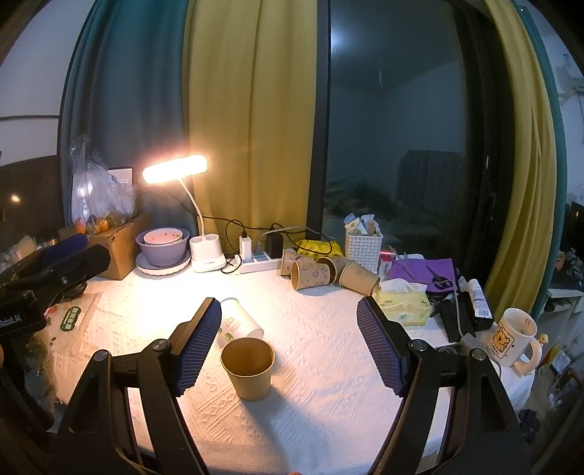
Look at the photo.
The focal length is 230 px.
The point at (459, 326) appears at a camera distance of 331 mm.
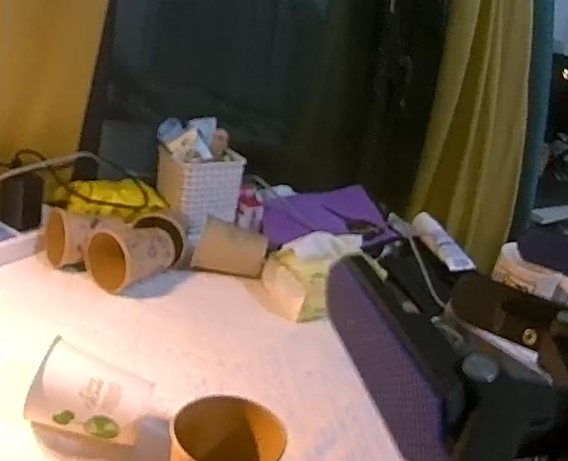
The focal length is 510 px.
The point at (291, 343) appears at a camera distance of 523 mm.
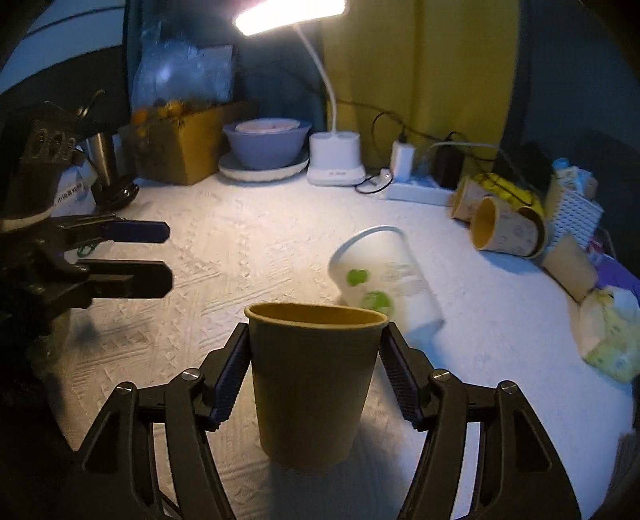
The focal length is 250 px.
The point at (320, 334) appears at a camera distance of 83 mm.
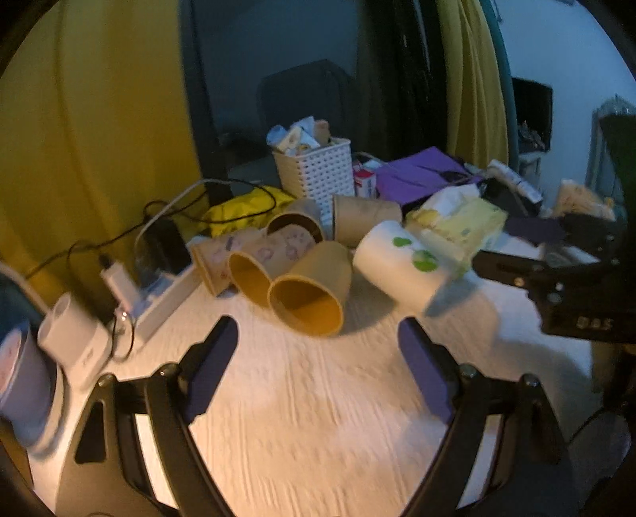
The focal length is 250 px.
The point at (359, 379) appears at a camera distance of 177 mm.
